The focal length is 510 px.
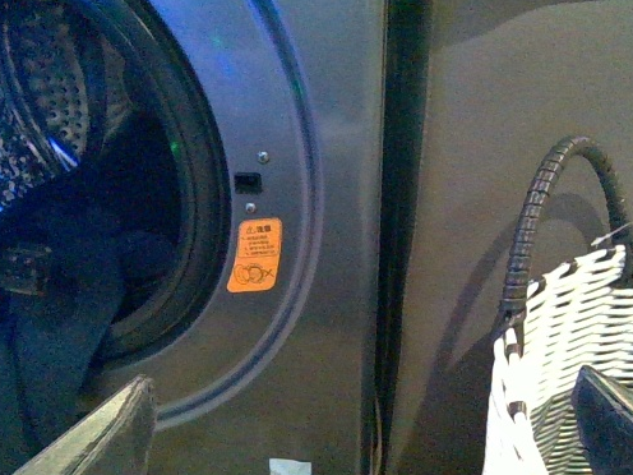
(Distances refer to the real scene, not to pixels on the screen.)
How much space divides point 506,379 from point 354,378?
0.214 meters

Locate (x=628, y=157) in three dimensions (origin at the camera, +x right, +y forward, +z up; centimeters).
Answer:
(20.2, 33.2, 5.1)

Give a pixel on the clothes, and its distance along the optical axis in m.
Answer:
[23, 364], 0.434 m

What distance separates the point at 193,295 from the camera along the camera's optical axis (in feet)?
1.312

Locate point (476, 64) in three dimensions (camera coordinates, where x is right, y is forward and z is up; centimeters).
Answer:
(9.8, 31.7, 10.5)

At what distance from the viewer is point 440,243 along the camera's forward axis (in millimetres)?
375

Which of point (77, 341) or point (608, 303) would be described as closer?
point (608, 303)

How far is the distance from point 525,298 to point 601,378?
0.170m

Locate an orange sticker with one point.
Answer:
(255, 256)

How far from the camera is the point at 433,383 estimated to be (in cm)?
43.5

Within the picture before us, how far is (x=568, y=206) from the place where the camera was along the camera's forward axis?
0.356m

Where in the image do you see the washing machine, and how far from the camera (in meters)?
(310, 212), 0.352 meters

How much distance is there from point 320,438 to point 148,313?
0.192 m

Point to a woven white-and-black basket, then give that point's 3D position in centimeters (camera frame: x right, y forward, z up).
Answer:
[595,328], at (19.8, 35.7, -6.5)

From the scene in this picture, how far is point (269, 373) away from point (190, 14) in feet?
0.901

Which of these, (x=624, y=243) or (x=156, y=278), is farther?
(x=156, y=278)

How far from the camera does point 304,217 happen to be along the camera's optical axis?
35.4 cm

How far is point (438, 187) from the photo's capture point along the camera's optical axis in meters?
0.356

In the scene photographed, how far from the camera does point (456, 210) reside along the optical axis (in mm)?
361

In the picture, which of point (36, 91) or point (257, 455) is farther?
point (36, 91)

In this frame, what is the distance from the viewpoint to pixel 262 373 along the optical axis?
42.3 cm

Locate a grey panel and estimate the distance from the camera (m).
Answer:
[503, 110], 0.327 m
